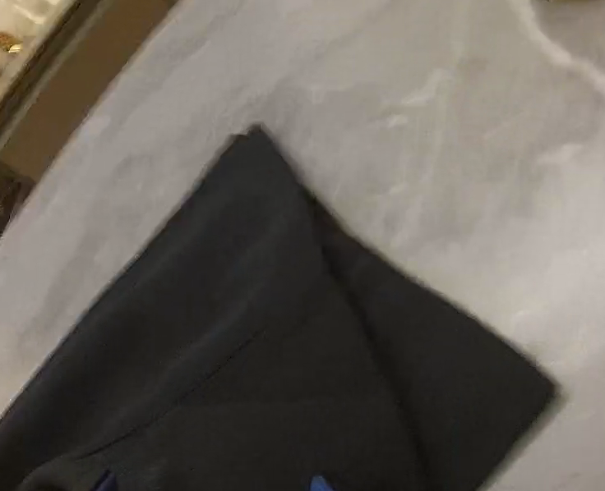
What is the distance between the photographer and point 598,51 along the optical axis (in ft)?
0.66

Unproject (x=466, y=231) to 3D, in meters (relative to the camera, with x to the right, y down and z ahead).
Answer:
(0.054, -0.006, 0.200)

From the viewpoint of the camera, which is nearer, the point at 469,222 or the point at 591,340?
the point at 591,340

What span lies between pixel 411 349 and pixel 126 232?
223 mm

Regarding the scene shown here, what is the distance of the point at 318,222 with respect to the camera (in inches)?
9.88

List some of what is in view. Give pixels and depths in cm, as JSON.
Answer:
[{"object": "trousers", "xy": [274, 314], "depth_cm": 23.2}]

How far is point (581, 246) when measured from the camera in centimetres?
16.7

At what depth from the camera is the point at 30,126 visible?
4.635 feet

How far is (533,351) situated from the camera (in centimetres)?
16.0

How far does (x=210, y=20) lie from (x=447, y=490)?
0.43m

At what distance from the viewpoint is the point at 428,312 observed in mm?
191

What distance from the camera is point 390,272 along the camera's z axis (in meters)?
0.21

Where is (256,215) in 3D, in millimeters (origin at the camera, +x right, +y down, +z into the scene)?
(-20, -13, 277)

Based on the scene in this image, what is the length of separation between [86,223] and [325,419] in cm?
28.5

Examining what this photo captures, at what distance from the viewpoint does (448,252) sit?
0.657 feet

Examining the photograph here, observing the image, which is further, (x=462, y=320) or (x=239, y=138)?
(x=239, y=138)

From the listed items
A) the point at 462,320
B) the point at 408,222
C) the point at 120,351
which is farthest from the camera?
the point at 120,351

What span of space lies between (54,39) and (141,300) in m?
1.34
